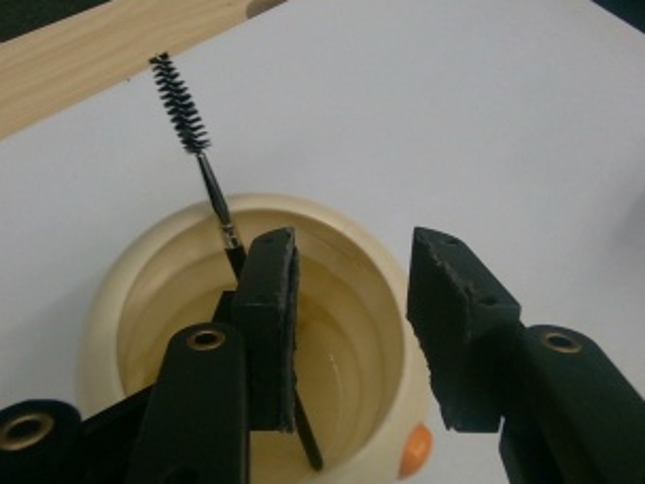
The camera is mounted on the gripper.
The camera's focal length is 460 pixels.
- Quick one: depth of the surface at (599,9)? Use a full sentence.
- From the lens, the surface at (599,9) is about 426 mm away.
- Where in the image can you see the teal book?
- I don't see any teal book in this image.
